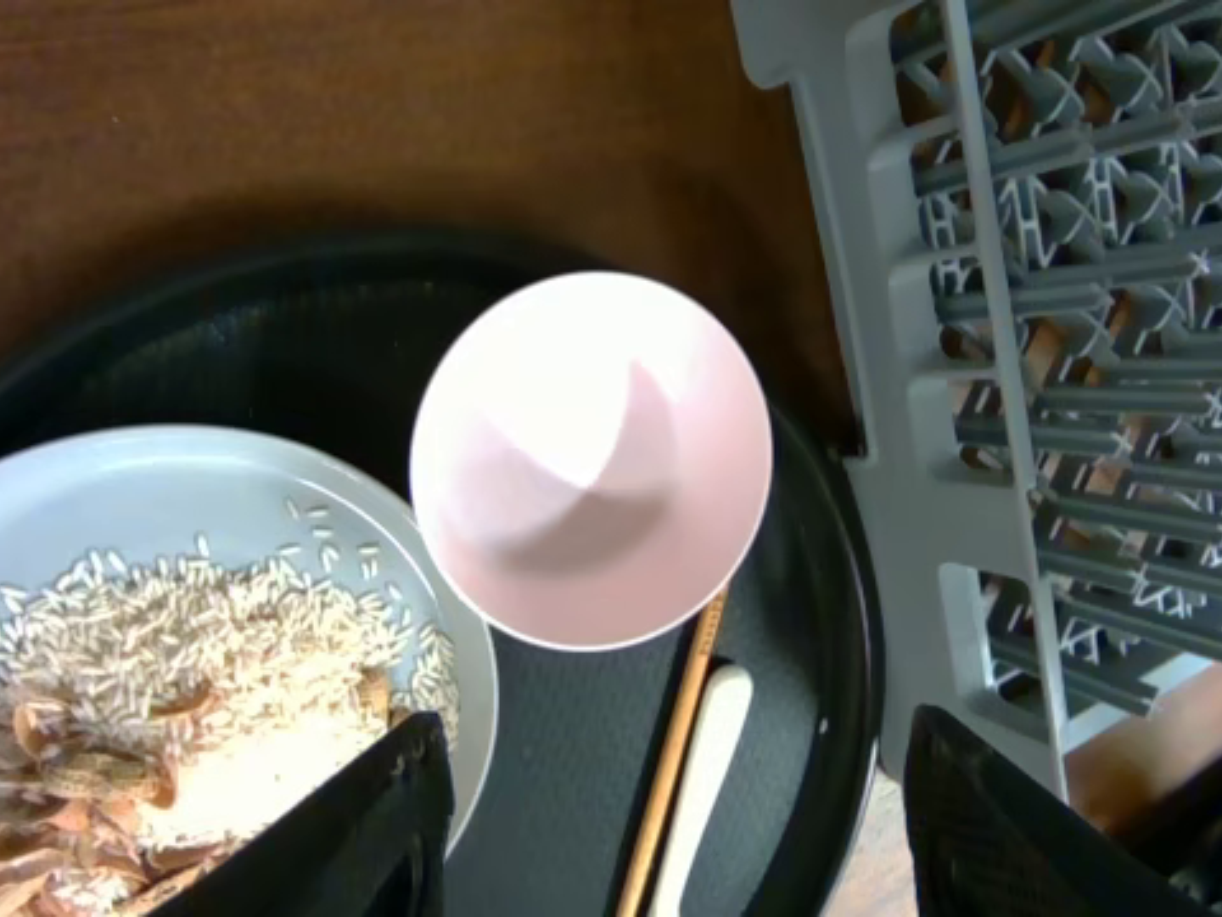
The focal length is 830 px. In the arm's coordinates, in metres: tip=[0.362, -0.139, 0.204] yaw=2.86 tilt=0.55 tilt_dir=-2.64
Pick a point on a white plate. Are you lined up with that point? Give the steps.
White plate: pixel (118, 492)
Spot straight below the gripper: (453, 528)
Offset right in the picture ≈ -0.093 m
Offset up in the picture ≈ 0.012 m
Picture right, in the arm's axes = (cos(yaw), sin(yaw)) = (cos(2.86), sin(2.86)) = (-0.961, 0.278)
Picture up, in the arm's axes = (-sin(yaw), cos(yaw)) = (-0.278, -0.961)
Move = offset right · picture right + offset up · picture up = -0.093 · (-0.961, 0.278) + 0.012 · (-0.278, -0.961) = (0.086, -0.037) m
New position = tip + move = (0.362, -0.139) + (0.086, -0.037) = (0.448, -0.176) m
Distance to move = √(0.086² + (-0.037)²) = 0.094 m
Lined up (within 0.02 m)? 0.094 ≥ 0.02, so no
